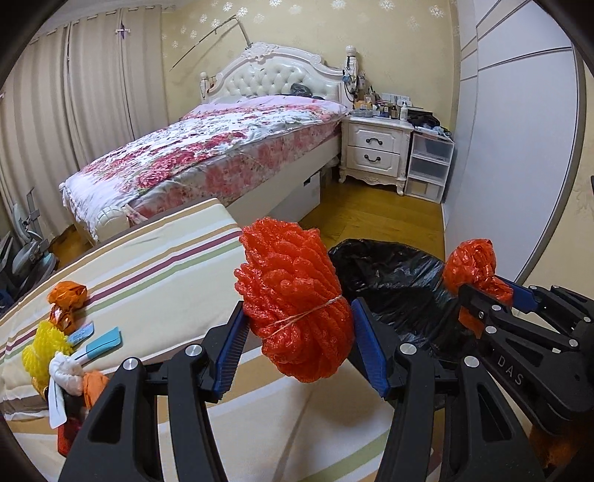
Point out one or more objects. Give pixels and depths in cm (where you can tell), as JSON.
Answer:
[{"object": "grey wardrobe", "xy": [519, 148]}, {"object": "orange wrapper", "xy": [66, 297]}, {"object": "floral bed", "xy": [208, 152], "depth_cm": 66.4}, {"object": "white nightstand", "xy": [375, 152], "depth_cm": 151.4}, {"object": "black-lined trash bin", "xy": [388, 275], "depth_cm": 35.3}]

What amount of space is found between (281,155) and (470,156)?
972 millimetres

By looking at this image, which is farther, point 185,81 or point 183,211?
point 185,81

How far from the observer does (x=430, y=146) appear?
4.395 ft

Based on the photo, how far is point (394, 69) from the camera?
4.454 feet

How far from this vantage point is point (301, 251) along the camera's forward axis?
10.7cm

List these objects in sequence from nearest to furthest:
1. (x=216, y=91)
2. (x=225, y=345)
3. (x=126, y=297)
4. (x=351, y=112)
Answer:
(x=225, y=345) → (x=126, y=297) → (x=351, y=112) → (x=216, y=91)

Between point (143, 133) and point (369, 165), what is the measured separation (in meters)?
2.71

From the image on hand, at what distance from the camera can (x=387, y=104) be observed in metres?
1.50

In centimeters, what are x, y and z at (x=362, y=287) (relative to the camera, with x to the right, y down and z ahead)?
(10.1, 6.2, 35.3)

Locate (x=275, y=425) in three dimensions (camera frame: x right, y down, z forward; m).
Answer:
(-0.016, 0.117, 0.117)

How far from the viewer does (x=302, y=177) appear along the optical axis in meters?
1.25

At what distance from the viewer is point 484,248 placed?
0.14 m

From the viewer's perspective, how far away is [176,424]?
0.04 metres

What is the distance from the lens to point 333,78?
156.8 centimetres

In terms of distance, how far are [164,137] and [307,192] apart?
3.143 feet

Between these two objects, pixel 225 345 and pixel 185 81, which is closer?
pixel 225 345

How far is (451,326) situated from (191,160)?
2.528 ft
